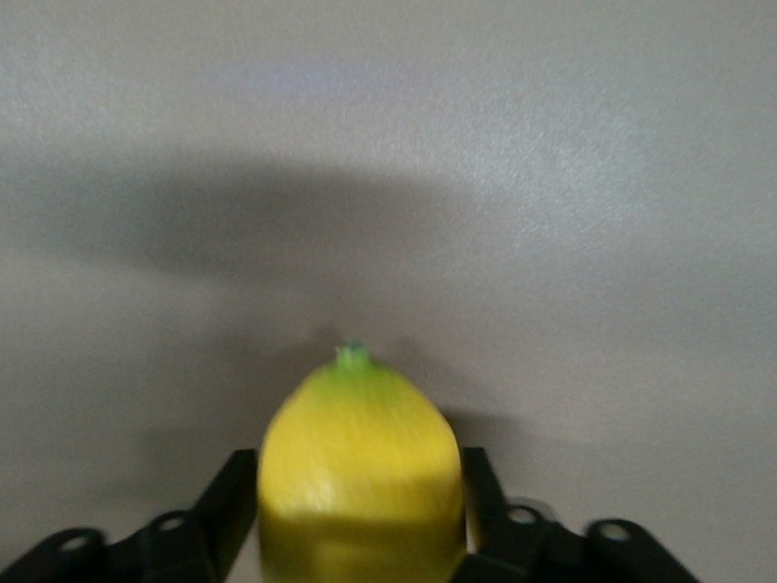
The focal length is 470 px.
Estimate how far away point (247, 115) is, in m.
0.140
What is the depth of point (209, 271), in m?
0.149
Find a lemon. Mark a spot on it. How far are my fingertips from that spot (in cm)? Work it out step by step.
Where the fingertips would meet: pixel (360, 464), depth ≈ 16.4 cm
Lemon: pixel (359, 485), depth ≈ 11.2 cm
Ahead = object depth - fingertip depth = 11.2 - 16.4 = -5.2 cm
Right of the fingertips ≈ 0.3 cm
Down from the fingertips ≈ -1.4 cm
Total distance = √(ahead² + right² + down²) = √((-5.2)² + 0.3² + (-1.4)²) = 5.4 cm
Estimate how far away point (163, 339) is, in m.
0.154
